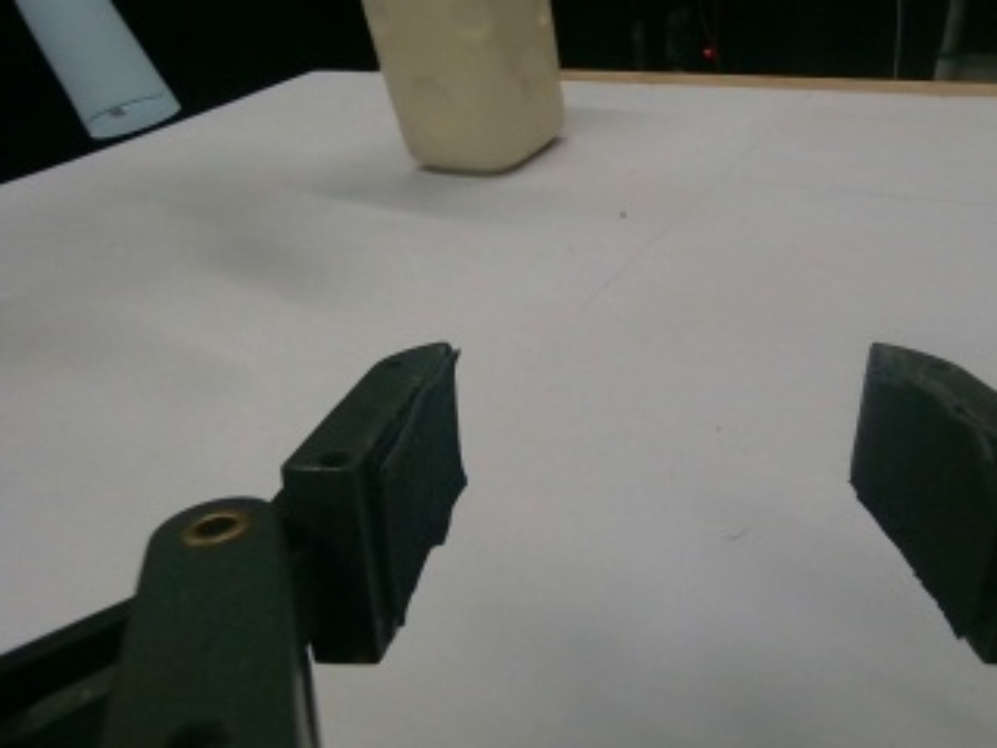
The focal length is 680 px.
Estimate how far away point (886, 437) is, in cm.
9.5
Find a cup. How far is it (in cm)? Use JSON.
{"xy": [465, 79], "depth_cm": 34.9}
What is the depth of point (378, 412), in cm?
8.0
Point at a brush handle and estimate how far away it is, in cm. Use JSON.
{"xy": [101, 60], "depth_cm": 22.4}
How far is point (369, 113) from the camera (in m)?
0.531
